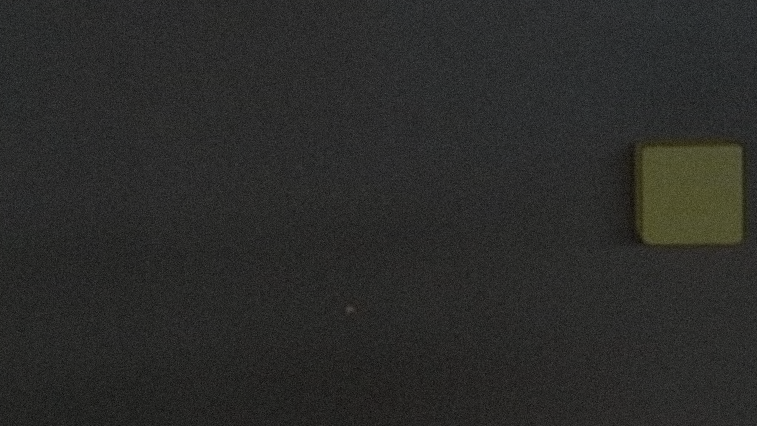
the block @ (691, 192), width 5.5 cm
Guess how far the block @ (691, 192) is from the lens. 56.1 cm
